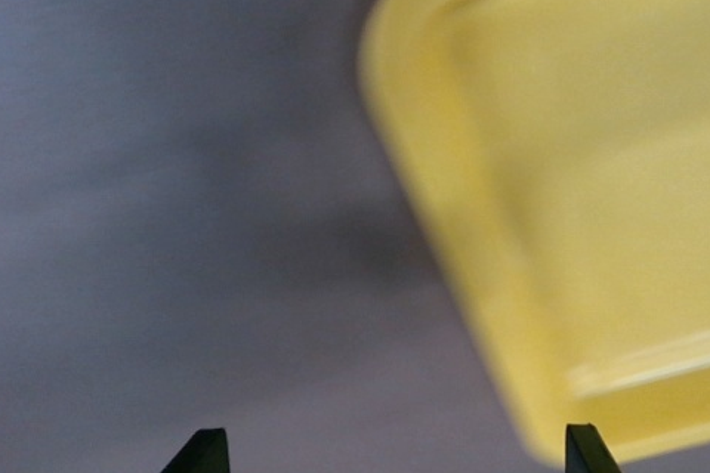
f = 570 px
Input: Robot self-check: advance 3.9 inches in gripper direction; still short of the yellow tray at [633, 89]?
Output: no
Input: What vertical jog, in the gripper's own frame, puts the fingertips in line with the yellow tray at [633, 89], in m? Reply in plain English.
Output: The TCP, moving up or down in the gripper's frame to center on the yellow tray at [633, 89], needs to go 0.106 metres up.
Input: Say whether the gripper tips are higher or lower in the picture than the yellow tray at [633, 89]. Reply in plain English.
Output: The gripper tips are lower in the picture.
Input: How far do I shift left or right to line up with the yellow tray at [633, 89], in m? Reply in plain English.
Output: The left/right gap between the gripper fingers and the yellow tray at [633, 89] measures 0.087 metres right.
